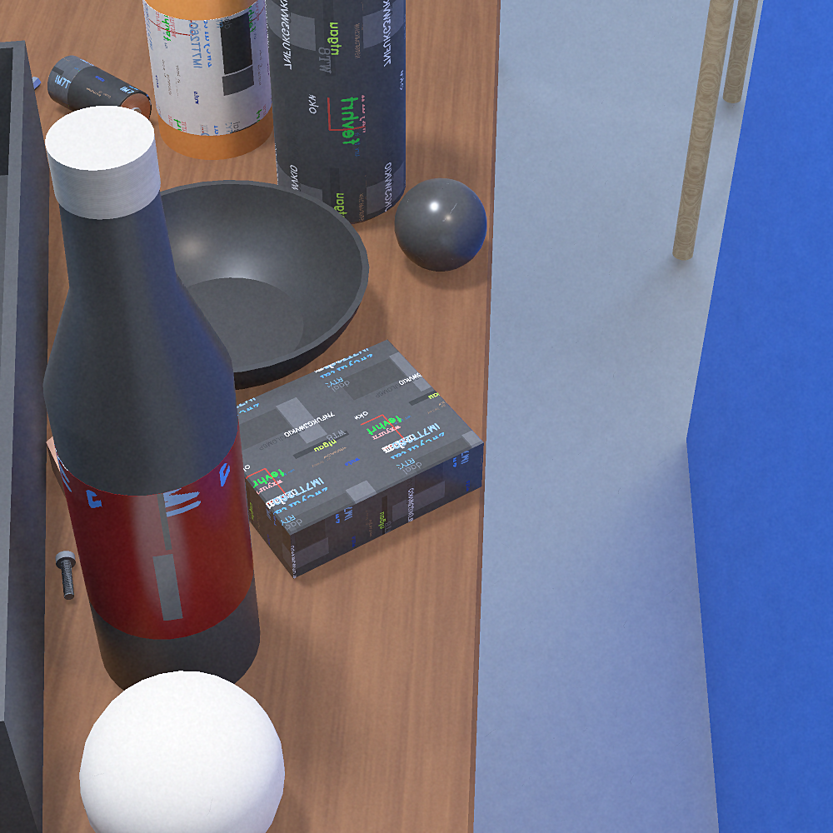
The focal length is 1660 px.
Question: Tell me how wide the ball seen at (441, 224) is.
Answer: About 4.2 cm across.

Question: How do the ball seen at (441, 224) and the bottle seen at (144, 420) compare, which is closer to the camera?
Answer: That's the bottle.

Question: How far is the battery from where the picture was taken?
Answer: Roughly 83.5 cm.

